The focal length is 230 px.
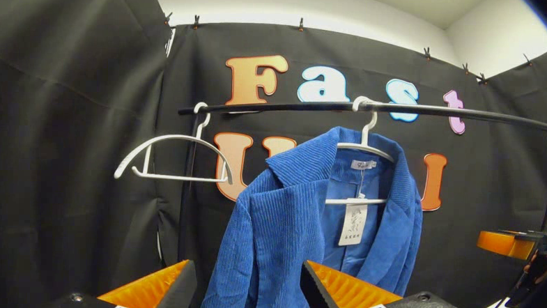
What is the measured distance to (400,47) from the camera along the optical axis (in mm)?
1018

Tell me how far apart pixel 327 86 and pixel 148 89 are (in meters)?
0.816

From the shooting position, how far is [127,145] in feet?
2.364

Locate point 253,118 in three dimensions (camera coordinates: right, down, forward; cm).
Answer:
(-8.0, -17.2, 92.4)

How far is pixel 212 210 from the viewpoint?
926mm

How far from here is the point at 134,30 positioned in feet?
1.991

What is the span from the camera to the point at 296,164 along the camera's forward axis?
26.9 centimetres

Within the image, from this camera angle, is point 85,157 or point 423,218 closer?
point 85,157

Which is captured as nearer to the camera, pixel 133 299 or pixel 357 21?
pixel 133 299

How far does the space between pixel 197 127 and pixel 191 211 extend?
62.9 cm

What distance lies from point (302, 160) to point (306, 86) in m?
0.785

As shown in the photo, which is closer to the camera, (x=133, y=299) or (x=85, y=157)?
(x=133, y=299)

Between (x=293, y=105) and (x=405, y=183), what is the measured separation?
0.849 ft

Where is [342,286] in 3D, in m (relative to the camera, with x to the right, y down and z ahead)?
(0.044, 0.089, 0.107)

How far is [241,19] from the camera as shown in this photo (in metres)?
1.067

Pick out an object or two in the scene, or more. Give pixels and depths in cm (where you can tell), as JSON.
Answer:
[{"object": "white hanger", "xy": [364, 143]}, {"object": "black rail", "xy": [434, 110], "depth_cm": 30.3}, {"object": "blue corduroy jacket", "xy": [288, 237], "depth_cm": 23.6}]

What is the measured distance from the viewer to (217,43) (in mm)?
1009

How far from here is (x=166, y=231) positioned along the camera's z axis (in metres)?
0.898
